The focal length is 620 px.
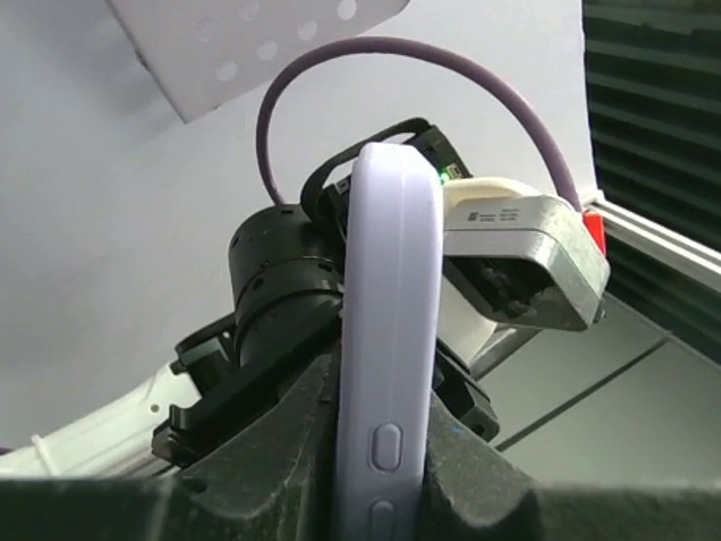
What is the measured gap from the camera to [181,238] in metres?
0.749

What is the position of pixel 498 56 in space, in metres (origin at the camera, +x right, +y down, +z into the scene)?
(0.172, -0.265, 0.774)

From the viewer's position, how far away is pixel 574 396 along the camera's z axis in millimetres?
3217

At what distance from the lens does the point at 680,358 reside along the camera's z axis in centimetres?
321.2

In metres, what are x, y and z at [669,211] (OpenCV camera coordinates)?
(1.487, -0.284, 2.943)

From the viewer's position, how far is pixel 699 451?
2741 mm

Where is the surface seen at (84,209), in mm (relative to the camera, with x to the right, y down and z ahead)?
(-305, -67, 692)

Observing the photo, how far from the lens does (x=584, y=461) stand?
2.897 meters

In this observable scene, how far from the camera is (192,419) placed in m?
0.208

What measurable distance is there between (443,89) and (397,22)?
104mm

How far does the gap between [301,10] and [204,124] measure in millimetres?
179

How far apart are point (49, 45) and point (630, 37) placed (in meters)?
2.627

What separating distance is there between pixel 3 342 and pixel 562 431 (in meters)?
2.851

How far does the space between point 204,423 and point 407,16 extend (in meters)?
0.615

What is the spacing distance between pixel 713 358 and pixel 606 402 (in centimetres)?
59.6

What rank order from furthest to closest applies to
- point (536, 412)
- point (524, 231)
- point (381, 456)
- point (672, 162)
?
point (536, 412) > point (672, 162) > point (524, 231) > point (381, 456)

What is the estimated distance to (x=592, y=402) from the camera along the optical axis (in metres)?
3.164

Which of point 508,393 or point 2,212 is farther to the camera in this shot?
point 508,393

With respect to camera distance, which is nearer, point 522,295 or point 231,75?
point 522,295

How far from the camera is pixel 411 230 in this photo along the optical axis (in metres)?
0.077

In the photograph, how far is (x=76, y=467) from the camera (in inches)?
19.40

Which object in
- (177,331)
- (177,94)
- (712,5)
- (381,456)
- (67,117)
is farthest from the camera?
(712,5)

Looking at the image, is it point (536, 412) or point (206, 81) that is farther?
point (536, 412)
